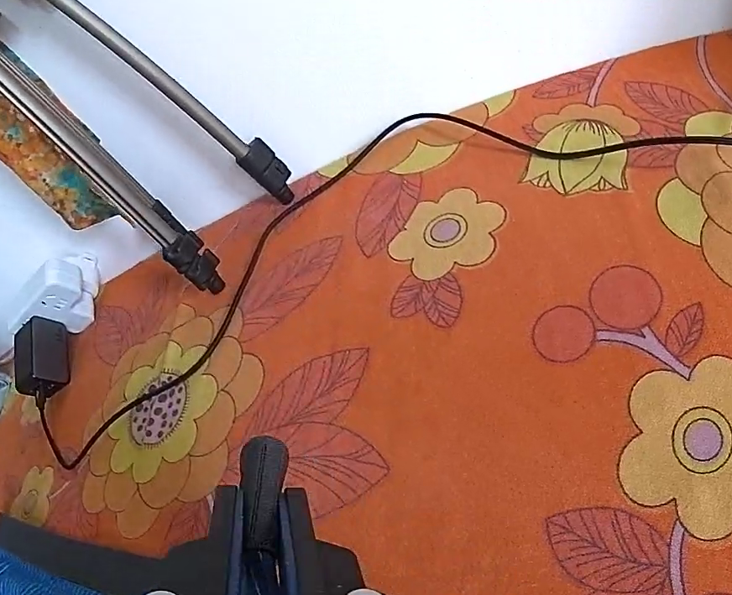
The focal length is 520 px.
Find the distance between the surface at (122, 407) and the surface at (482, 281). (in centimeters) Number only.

26.0

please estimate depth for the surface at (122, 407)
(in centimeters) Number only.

33.5

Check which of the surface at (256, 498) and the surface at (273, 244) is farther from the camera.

surface at (273, 244)

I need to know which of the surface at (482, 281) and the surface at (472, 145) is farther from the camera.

surface at (472, 145)

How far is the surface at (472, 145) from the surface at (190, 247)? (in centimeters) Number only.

19.7

